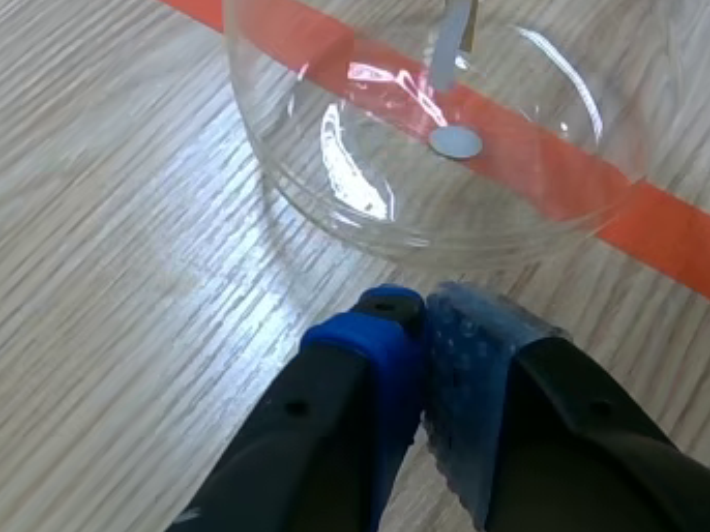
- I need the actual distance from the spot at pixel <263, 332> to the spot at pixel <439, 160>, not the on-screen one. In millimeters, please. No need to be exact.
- 58 mm
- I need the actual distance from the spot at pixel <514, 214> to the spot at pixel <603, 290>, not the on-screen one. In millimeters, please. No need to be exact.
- 26 mm
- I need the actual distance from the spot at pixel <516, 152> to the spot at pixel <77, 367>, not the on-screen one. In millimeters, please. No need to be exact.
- 108 mm
